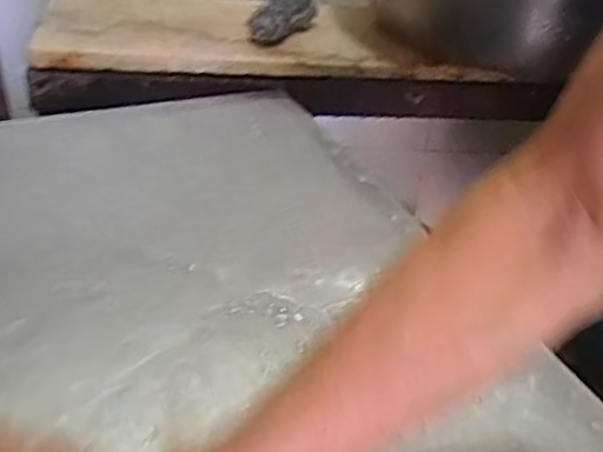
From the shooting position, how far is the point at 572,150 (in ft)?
0.83

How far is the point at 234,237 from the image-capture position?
1.712ft

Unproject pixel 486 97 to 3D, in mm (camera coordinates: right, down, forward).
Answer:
(208, -145, 769)

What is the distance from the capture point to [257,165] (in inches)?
23.84

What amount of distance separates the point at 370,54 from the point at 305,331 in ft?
1.28

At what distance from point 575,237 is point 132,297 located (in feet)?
0.94

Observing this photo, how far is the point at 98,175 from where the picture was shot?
56.4 cm

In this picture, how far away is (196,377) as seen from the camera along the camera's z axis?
409mm

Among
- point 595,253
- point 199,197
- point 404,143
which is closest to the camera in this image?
point 595,253

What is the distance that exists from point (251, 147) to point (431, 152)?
0.62 m

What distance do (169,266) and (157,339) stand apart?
0.229 ft

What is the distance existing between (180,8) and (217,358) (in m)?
0.49

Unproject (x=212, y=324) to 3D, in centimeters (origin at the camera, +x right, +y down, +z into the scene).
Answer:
(-5.4, 6.0, 44.2)

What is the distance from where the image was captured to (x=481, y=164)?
121.0 centimetres

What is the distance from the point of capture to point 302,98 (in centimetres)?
72.3

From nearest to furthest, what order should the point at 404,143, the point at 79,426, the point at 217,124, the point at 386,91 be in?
the point at 79,426 < the point at 217,124 < the point at 386,91 < the point at 404,143

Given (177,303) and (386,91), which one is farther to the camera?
(386,91)

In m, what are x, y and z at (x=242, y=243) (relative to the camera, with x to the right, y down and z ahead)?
(-0.043, 0.012, 0.518)

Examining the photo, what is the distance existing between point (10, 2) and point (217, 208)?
55.8 cm

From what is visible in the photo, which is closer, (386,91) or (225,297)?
(225,297)

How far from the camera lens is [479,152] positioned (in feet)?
3.94

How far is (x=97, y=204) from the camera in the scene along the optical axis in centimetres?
53.7
